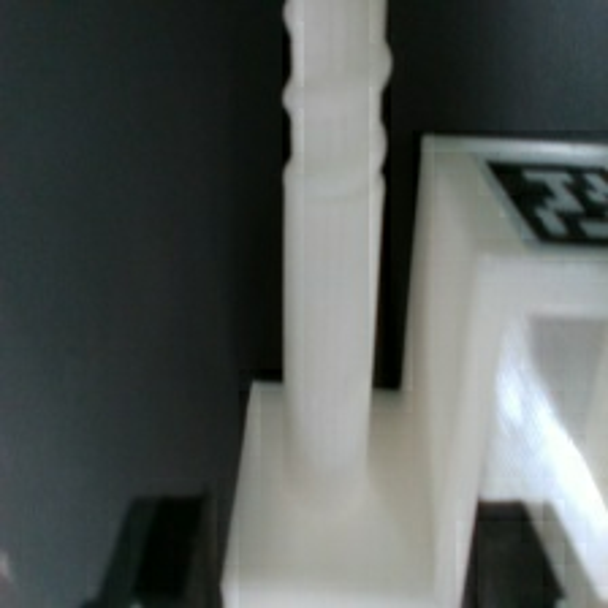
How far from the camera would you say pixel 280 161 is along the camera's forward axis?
0.08 meters

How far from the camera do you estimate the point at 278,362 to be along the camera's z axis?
3.51 inches

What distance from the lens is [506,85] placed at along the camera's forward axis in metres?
0.07

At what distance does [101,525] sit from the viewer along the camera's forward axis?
0.331ft

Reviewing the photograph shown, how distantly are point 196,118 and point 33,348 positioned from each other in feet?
0.15

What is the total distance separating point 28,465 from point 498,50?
0.356 ft

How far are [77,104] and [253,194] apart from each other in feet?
0.11

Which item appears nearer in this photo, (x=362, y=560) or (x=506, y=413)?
(x=362, y=560)

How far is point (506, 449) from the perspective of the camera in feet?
0.30

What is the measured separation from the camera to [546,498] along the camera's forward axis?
0.09m

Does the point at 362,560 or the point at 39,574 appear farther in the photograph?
the point at 39,574

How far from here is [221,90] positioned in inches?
2.96

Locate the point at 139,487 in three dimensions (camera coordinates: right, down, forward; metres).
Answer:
(-0.038, 0.024, 0.098)

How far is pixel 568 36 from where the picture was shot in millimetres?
72

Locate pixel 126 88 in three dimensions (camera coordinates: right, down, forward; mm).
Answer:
(-32, -21, 76)

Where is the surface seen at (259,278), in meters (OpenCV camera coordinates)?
(-0.010, -0.002, 0.084)

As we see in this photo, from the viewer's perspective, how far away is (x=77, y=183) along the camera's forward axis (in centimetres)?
8.0

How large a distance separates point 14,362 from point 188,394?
0.04 metres

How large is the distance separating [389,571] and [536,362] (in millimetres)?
41

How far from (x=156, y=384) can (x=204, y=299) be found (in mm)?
16
